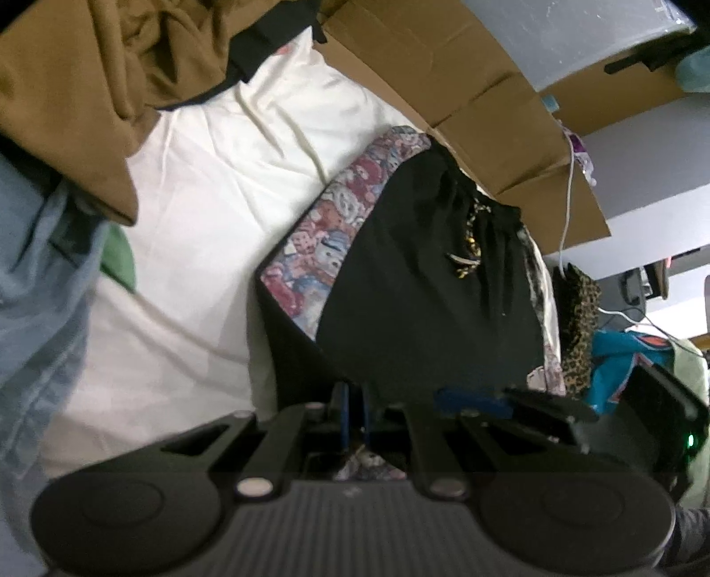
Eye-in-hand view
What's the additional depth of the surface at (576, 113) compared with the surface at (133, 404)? 47.4 centimeters.
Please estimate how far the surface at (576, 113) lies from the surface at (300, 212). 86.1 centimeters.
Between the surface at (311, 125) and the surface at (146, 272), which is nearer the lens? The surface at (146, 272).
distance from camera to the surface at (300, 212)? 28.7 centimeters.
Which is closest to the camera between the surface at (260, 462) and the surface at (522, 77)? The surface at (260, 462).
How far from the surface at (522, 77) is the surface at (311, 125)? 40.5 centimeters.
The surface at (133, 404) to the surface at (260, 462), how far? 14.7 centimeters.
